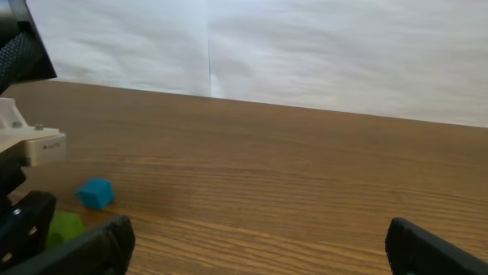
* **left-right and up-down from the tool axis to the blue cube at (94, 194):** left 203mm, then down 127mm
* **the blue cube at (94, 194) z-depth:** 321mm
